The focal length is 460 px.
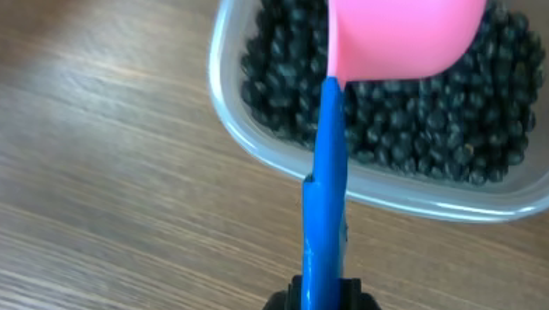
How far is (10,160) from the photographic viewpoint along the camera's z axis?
0.902ft

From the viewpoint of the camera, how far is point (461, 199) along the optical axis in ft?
0.565

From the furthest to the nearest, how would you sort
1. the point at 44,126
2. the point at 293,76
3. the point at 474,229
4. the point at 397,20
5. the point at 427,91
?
the point at 44,126 → the point at 474,229 → the point at 427,91 → the point at 293,76 → the point at 397,20

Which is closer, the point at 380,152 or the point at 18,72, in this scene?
the point at 380,152

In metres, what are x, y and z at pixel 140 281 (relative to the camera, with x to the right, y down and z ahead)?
(-0.073, 0.070, 0.263)

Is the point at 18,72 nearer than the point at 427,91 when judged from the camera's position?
No

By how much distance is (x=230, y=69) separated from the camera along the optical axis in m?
0.184

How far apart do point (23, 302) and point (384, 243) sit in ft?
0.674

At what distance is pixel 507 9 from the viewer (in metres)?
0.208

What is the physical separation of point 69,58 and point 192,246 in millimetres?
128

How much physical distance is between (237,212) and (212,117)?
55 mm

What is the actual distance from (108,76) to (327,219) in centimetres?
22.0

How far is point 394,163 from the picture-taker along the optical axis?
207mm

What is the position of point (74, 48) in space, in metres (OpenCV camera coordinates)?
(-0.113, -0.061, 0.272)

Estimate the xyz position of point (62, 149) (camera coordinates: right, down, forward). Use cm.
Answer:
(-11.9, -0.3, 27.1)

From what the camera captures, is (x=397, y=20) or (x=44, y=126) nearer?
(x=397, y=20)

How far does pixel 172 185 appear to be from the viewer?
26.2 cm

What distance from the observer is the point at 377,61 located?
0.110m

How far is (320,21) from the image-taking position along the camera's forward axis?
0.202 m

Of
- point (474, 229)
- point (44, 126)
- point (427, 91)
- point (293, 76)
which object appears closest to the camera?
point (293, 76)

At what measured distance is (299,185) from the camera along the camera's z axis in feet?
0.829

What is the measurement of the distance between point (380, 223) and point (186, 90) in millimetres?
131

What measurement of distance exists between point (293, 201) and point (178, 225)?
65 mm
